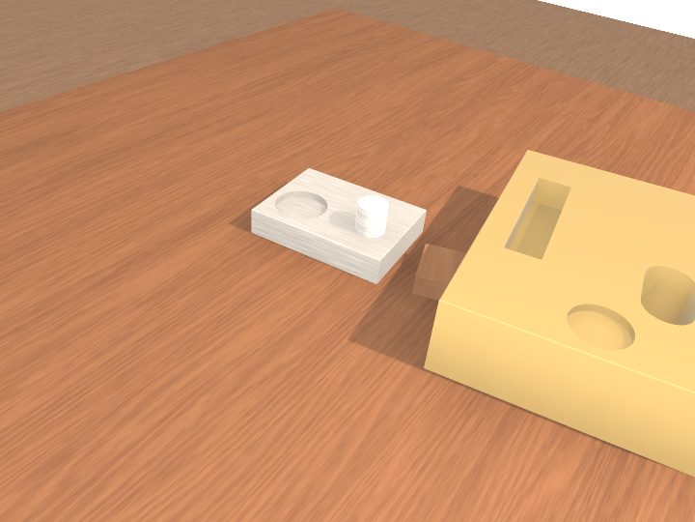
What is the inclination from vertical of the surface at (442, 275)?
about 90°
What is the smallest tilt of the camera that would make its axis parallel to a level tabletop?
about 37°
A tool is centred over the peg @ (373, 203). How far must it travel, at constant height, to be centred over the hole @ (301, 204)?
about 5 cm
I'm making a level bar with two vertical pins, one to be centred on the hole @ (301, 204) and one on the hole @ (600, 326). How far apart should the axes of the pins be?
about 18 cm
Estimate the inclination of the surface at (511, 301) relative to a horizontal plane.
about 0°
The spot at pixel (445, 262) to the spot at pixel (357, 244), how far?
about 5 cm
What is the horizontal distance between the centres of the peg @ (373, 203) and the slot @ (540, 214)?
about 9 cm
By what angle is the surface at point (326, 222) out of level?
about 0°
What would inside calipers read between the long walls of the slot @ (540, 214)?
about 2 cm
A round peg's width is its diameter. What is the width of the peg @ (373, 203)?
about 2 cm
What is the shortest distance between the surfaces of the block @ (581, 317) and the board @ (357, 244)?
about 4 cm
